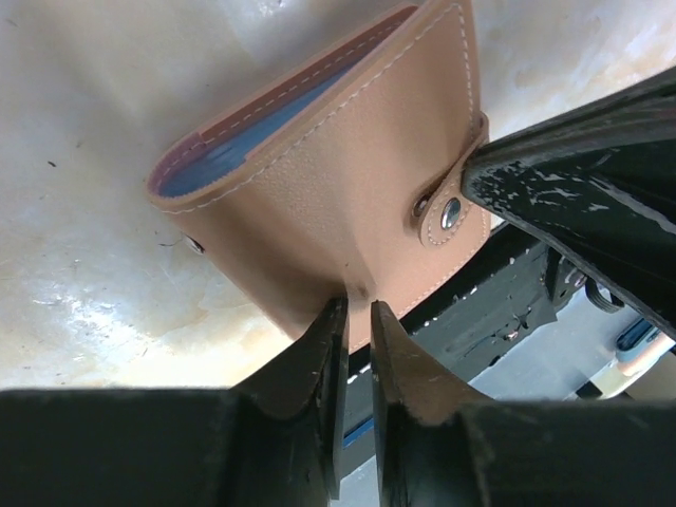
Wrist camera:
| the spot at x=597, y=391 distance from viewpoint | 25 inches |
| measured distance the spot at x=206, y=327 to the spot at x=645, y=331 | 22 inches |
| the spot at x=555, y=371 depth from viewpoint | 19 inches |
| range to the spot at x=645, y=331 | 21 inches |
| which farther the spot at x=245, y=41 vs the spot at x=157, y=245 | the spot at x=157, y=245 |
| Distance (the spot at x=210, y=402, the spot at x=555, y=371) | 20 inches |
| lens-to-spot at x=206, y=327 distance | 6 inches |
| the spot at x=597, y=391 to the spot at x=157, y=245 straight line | 28 inches |
